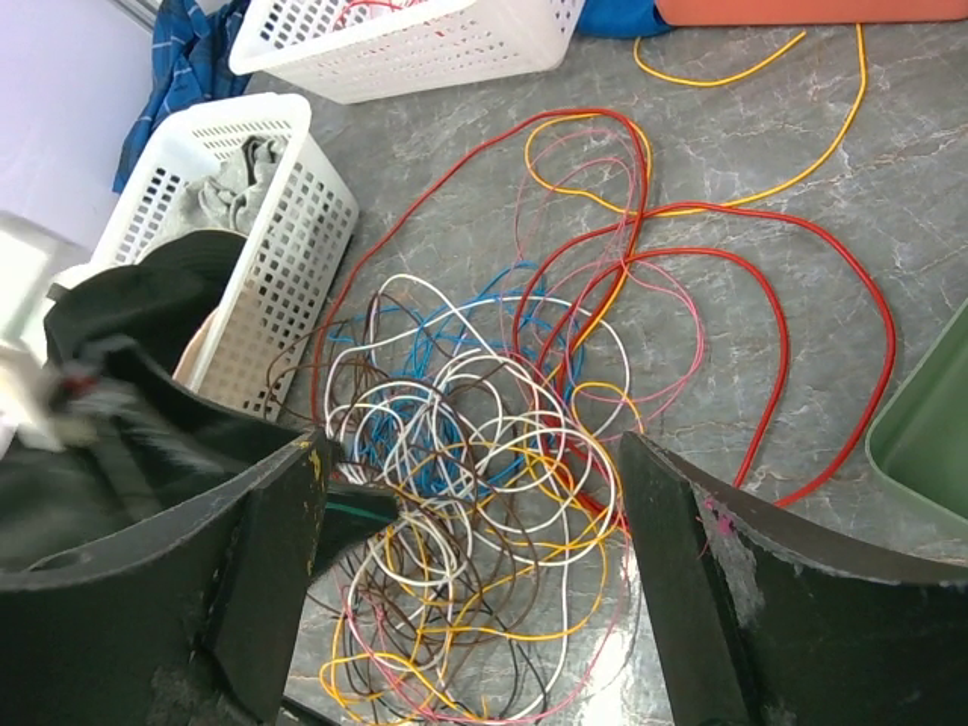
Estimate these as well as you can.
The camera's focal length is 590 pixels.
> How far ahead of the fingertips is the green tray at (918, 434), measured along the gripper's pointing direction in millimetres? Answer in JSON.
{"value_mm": 58}
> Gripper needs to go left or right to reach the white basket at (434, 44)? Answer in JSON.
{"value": "left"}
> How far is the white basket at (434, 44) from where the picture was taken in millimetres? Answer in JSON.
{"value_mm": 402}
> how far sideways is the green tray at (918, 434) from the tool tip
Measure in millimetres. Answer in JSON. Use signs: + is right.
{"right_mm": 191}
